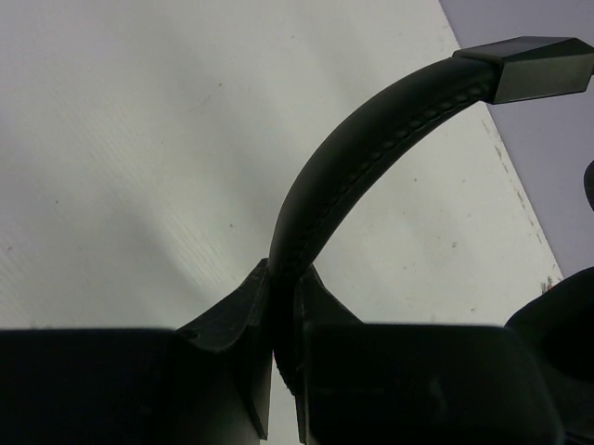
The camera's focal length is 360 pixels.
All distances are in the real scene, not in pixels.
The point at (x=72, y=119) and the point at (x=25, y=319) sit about 14.8 centimeters from each other.
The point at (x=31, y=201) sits 25.5 centimeters from the camera.
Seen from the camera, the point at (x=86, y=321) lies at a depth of 26.8 centimeters.
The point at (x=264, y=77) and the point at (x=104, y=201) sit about 17.8 centimeters from each other.
